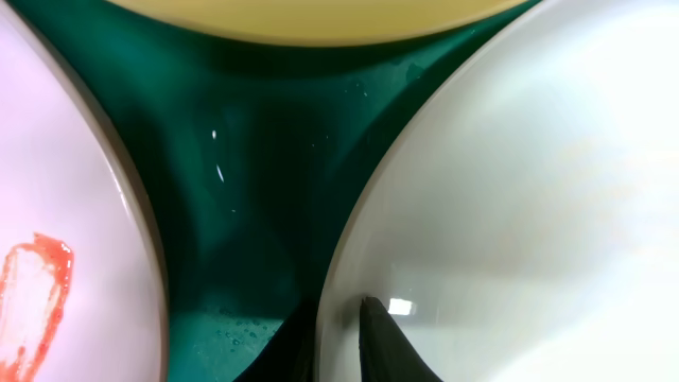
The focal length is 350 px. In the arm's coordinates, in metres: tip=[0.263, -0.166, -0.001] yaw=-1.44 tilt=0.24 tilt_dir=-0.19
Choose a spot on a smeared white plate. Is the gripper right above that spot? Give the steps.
Smeared white plate: pixel (83, 318)
Going straight down, the gripper lands at: (337, 313)
Offset right in the picture: about -0.067 m
Offset up in the picture: about 0.001 m
Picture right, in the arm's axes = (cos(yaw), sin(yaw)) = (cos(-1.44), sin(-1.44)) = (0.130, -0.991)
Picture up, in the arm's axes = (-sin(yaw), cos(yaw)) = (0.991, 0.130)
Move = offset right * picture right + offset up * picture up = -0.067 * (0.130, -0.991) + 0.001 * (0.991, 0.130) = (-0.008, 0.067) m
New position = tip + move = (0.263, -0.166) + (-0.008, 0.067) = (0.255, -0.099) m
Distance to move = sqrt((-0.008)^2 + 0.067^2) = 0.067 m
Lined up (within 0.02 m)? 0.067 >= 0.02, so no
